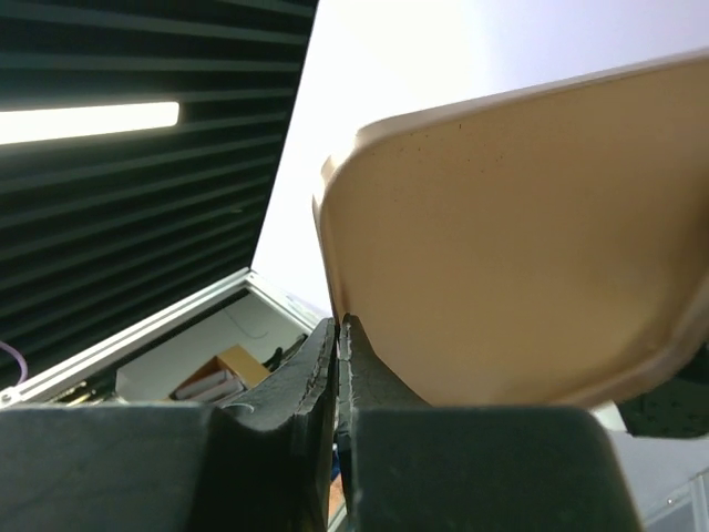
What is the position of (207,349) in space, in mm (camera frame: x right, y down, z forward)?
(-789, 426, 2313)

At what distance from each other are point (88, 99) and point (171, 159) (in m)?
0.40

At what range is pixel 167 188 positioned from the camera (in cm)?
177.9

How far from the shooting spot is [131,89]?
1397 mm

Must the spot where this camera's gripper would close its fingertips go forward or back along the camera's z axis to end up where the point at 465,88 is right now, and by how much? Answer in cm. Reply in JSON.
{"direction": "forward", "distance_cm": 47.0}

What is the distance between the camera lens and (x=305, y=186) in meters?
0.82

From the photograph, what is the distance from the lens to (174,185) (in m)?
1.77

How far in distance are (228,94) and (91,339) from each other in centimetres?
116.1

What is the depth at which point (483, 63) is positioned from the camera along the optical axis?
0.60 meters

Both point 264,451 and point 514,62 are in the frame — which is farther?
point 514,62

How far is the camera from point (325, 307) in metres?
0.90

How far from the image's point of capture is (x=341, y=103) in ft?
2.37

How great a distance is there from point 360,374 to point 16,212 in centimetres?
158.3

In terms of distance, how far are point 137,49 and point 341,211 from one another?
1.53 m

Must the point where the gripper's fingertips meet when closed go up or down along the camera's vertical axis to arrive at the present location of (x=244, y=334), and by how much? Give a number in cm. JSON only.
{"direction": "down", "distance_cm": 34.2}

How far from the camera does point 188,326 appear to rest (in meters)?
2.42

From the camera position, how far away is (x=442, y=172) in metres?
0.15

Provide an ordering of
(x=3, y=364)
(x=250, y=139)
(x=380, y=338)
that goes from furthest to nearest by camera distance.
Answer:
(x=250, y=139), (x=3, y=364), (x=380, y=338)

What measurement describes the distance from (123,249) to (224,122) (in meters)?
0.66

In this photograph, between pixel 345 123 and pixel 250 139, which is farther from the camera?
pixel 250 139

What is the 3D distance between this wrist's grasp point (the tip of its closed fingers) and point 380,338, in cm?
2.6

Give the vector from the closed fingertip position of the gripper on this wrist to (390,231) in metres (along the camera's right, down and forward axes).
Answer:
(0.017, -0.032, 0.002)

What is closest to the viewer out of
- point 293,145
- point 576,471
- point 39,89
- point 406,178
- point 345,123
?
point 576,471

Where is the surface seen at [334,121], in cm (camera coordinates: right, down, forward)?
(-3.9, -25.1, 74.2)

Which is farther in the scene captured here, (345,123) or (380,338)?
(345,123)

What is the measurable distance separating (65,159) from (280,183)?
0.92 m

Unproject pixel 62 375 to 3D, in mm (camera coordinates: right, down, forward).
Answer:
(-438, 158, 645)
